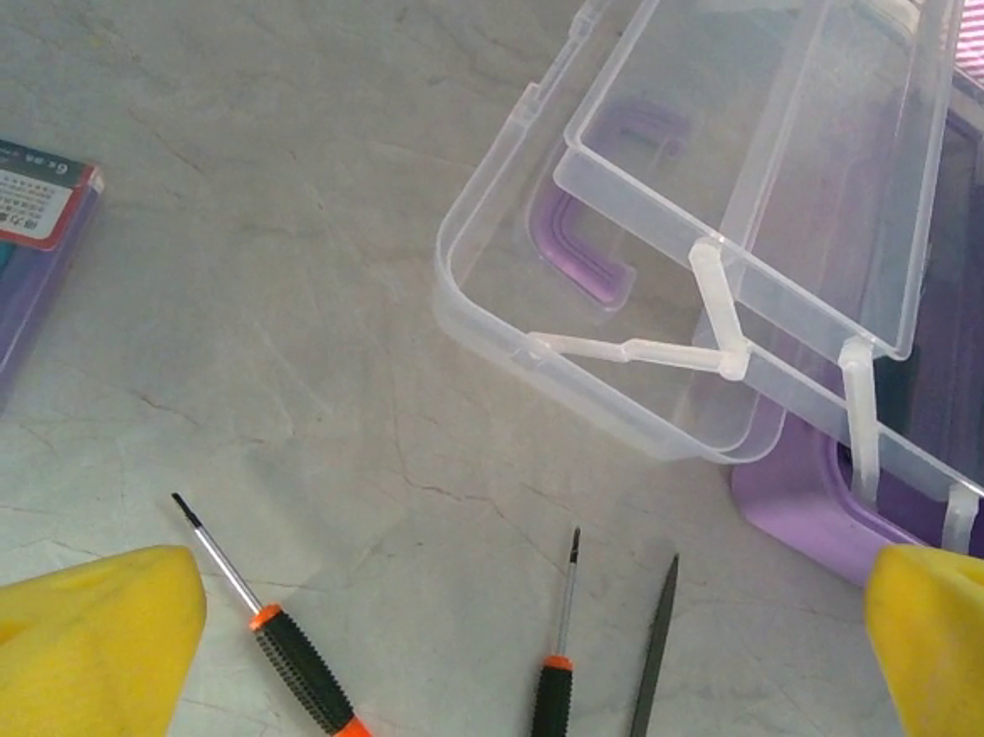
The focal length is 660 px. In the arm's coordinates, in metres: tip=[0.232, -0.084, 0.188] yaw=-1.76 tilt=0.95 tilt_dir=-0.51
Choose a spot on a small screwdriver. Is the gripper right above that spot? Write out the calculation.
Small screwdriver: pixel (296, 662)
Spot straight below the gripper: (342, 615)
Gap right in the picture ~ -0.015 m
Gap up in the picture ~ -0.014 m
Picture right, in the arm's axes = (cos(yaw), sin(yaw)) = (cos(-1.76), sin(-1.76)) = (-0.188, -0.982)
Picture up, in the arm's axes = (-sin(yaw), cos(yaw)) = (0.982, -0.188)
Move = gap right * picture right + gap up * picture up = -0.015 * (-0.188, -0.982) + (-0.014) * (0.982, -0.188) = (-0.011, 0.017) m
New position = tip + move = (0.232, -0.084) + (-0.011, 0.017) = (0.221, -0.067) m
Distance to move = sqrt((-0.011)**2 + 0.017**2) = 0.02025 m
Lined up (within 0.02 m)? 0.02025 >= 0.02, so no
